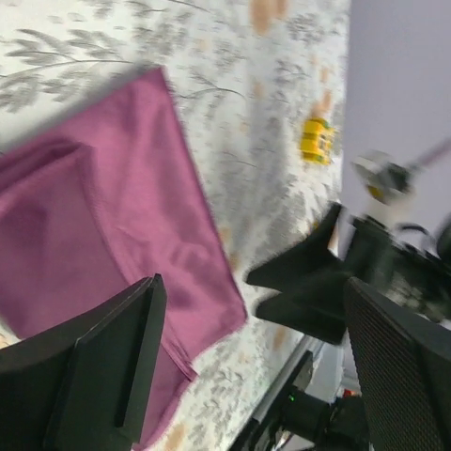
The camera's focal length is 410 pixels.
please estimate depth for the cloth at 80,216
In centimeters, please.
22.7
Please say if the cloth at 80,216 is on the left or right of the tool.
left
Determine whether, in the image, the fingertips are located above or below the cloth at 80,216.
below
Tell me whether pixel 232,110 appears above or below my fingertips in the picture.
above
